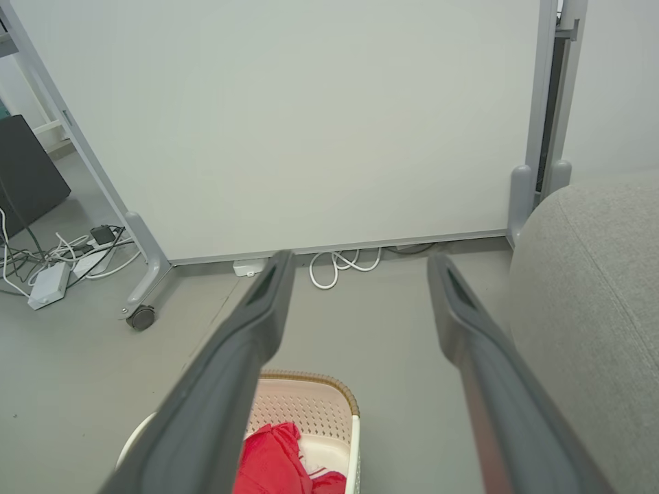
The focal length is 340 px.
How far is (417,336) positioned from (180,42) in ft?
2.42

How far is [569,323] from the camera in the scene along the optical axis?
11.79 inches

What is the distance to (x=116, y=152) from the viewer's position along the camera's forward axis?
0.82 m

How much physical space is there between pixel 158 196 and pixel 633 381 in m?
0.95

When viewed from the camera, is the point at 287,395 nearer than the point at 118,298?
Yes

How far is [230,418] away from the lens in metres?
0.07

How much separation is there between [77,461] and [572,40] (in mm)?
1172

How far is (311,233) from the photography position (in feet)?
2.85

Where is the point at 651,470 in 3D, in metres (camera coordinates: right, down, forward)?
(0.205, 0.144, 0.183)

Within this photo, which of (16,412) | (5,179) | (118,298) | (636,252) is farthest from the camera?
(5,179)

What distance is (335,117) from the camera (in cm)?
67.9

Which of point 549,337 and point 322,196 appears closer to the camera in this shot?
point 549,337

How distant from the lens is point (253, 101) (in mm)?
690

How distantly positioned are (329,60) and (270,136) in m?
0.20

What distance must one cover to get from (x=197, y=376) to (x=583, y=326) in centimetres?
33.4

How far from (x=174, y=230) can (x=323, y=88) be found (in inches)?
22.06

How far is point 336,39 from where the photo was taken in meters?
0.60

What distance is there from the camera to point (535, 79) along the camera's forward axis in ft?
1.88

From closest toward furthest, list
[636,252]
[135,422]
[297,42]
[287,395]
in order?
[636,252] → [287,395] → [297,42] → [135,422]

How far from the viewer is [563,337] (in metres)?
0.30

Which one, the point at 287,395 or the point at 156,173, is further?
the point at 156,173

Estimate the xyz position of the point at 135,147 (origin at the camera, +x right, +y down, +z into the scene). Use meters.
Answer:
(-0.442, -0.227, 0.798)

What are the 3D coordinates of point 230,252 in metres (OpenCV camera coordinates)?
(-0.271, 0.014, 0.950)
